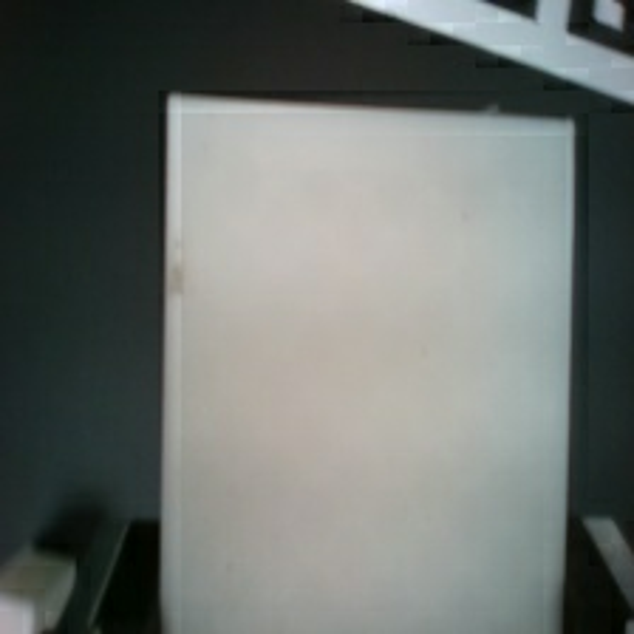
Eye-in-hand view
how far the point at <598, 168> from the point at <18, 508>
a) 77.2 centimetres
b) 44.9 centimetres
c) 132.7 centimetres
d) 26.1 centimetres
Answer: d) 26.1 centimetres
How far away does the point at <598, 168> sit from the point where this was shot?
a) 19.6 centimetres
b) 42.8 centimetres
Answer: a) 19.6 centimetres
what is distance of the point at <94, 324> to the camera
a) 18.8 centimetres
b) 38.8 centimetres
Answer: a) 18.8 centimetres
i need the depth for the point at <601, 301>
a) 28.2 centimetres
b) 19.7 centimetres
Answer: b) 19.7 centimetres
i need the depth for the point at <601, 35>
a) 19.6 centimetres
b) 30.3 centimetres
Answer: a) 19.6 centimetres
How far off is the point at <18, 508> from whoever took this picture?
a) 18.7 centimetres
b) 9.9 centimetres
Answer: a) 18.7 centimetres
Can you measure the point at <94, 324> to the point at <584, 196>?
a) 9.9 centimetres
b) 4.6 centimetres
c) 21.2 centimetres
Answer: c) 21.2 centimetres
